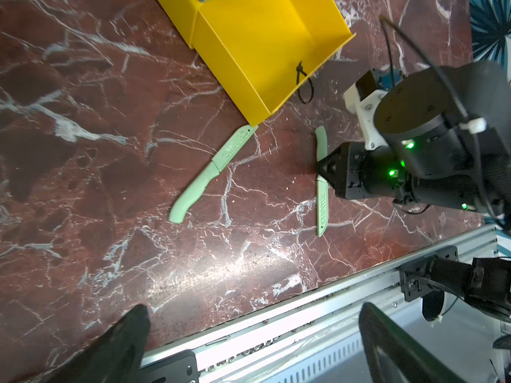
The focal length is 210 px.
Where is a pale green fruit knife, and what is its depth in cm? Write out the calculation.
Pixel: (235, 142)
Edge pixels: (170, 221), (248, 125)
Span in the image = √((248 - 170)² + (221 - 125)²) = 124 px
True span ≈ 16.2 cm
Distance = focal length · true span / span in the image = 210 · 16.2 / 124 = 27.4 cm
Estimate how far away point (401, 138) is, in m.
0.159
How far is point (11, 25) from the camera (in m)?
0.214
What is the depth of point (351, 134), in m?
0.394
